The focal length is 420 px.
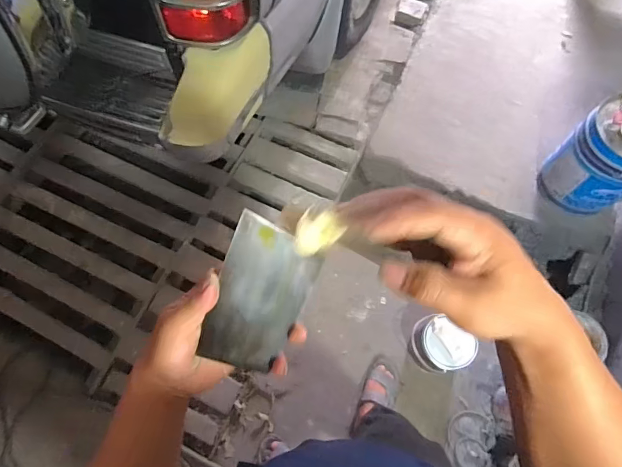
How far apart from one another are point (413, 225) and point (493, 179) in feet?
5.200

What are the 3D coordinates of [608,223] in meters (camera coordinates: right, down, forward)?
(1.145, -0.033, 1.733)

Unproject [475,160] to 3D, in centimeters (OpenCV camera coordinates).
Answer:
(64.5, -28.5, 174.7)

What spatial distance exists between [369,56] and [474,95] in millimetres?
507

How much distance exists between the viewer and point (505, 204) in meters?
1.675

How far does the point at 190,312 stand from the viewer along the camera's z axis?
0.330 meters

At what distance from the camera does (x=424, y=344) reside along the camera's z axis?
1.303 m

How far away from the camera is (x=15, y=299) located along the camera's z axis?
5.175 feet

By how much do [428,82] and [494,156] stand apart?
1.651 ft

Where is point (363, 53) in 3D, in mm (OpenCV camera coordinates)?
(232, -811, 1986)

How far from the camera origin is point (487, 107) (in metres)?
1.967

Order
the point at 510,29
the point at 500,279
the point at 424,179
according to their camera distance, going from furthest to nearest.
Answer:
1. the point at 510,29
2. the point at 424,179
3. the point at 500,279

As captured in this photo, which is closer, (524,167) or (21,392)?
(21,392)

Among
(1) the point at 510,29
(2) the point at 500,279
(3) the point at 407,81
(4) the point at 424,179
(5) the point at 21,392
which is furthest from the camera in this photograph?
(1) the point at 510,29

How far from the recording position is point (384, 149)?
1.807m

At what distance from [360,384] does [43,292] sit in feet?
4.116

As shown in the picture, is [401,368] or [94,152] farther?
[94,152]

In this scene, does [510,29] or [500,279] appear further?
[510,29]

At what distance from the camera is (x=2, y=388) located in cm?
133.4

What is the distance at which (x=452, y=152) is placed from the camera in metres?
1.720

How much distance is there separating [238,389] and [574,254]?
4.500ft

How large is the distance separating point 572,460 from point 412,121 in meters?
1.608

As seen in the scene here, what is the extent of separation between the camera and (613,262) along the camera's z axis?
157.2 centimetres
